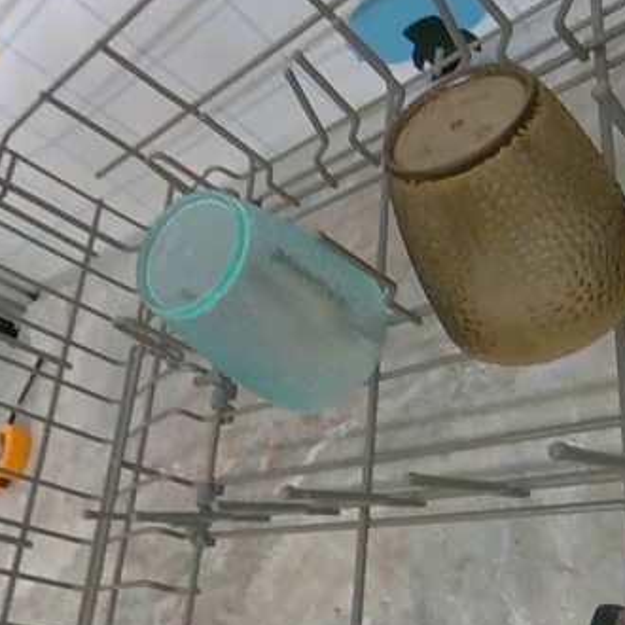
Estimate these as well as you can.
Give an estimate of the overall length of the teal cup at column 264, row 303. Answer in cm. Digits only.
11.6
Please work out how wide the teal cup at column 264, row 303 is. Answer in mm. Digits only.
68
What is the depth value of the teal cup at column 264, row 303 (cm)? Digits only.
28.4
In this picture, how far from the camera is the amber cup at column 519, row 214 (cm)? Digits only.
21.6
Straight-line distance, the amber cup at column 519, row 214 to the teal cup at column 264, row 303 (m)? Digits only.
0.099
